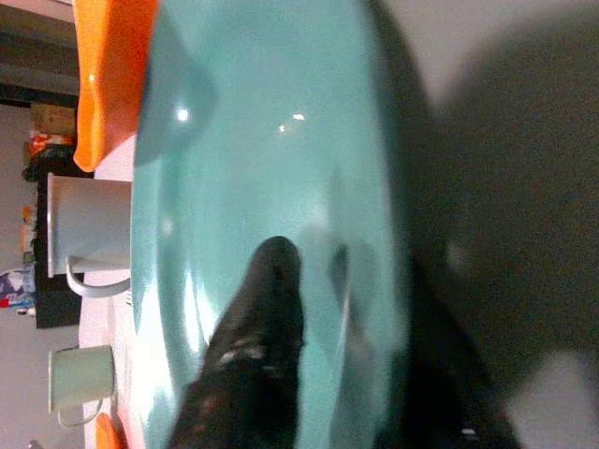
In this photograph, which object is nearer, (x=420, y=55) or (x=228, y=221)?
(x=420, y=55)

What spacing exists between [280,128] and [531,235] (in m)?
0.083

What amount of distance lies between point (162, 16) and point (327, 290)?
0.138 m

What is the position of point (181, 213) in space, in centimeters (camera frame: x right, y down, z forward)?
(-6.6, -0.4, 21.0)

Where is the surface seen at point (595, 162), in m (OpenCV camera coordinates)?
(0.051, -0.010, 0.064)

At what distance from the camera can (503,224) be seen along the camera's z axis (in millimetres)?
76

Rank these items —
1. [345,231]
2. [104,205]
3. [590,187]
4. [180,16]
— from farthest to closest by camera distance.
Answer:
1. [104,205]
2. [180,16]
3. [345,231]
4. [590,187]

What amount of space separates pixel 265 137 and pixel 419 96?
0.065 metres

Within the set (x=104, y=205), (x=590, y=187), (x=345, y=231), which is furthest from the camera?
(x=104, y=205)

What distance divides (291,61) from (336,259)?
0.060 meters

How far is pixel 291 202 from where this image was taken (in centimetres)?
12.7

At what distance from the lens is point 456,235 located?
0.266 feet

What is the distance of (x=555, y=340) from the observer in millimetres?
71

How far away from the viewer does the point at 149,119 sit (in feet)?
0.653

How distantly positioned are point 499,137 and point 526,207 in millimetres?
15

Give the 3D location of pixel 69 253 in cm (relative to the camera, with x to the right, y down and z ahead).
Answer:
(-16.0, 2.3, 26.2)

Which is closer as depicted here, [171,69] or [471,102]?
[471,102]

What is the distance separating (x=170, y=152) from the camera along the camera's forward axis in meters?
0.204

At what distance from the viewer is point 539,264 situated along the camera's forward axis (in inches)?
2.83

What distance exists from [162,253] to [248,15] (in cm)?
14.3

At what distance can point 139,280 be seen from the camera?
0.224m

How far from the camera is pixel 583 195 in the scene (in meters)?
0.066

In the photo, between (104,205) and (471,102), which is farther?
(104,205)
